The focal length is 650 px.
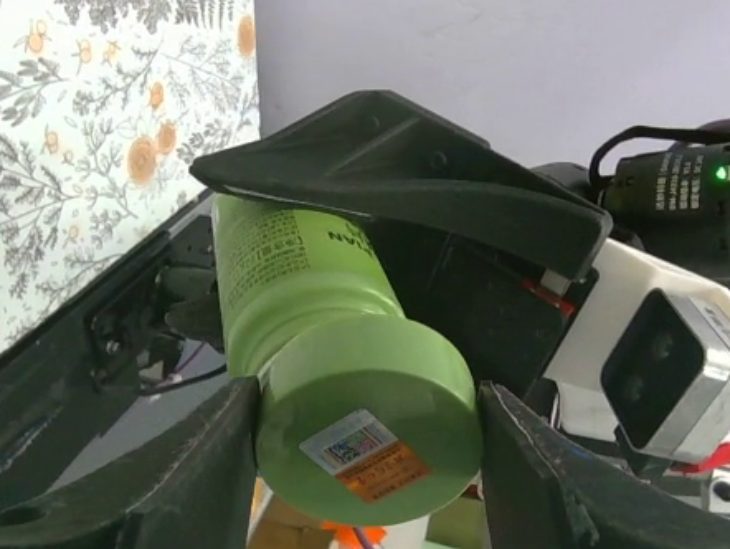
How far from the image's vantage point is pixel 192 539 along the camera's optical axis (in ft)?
0.303

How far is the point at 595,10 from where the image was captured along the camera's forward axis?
2.103 ft

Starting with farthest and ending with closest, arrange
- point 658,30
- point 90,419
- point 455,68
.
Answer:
point 455,68, point 658,30, point 90,419

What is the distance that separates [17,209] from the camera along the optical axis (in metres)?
0.417

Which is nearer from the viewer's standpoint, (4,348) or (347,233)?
(347,233)

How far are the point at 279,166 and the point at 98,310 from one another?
0.369 meters

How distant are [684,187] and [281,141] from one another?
0.530 ft

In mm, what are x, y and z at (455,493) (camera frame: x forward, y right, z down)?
(143, 20, 49)

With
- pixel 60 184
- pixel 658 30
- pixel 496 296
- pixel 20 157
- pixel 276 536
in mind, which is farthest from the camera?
pixel 276 536

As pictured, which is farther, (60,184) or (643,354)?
(60,184)

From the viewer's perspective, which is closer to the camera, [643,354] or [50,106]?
[643,354]

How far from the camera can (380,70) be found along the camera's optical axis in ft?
2.392

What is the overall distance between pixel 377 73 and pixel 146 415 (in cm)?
43.7

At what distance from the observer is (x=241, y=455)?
0.407 ft

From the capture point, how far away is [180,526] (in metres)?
0.087

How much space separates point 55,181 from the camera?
0.447 meters

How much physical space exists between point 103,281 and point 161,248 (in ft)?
0.261

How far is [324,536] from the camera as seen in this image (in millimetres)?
2207

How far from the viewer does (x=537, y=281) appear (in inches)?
8.73

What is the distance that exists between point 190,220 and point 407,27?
305 mm

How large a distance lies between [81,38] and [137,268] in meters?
0.188

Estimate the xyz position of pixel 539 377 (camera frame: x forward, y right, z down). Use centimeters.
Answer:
(23.0, 6.3, 3.7)

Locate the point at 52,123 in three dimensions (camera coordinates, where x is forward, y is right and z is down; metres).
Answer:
(0.435, -0.207, -0.099)
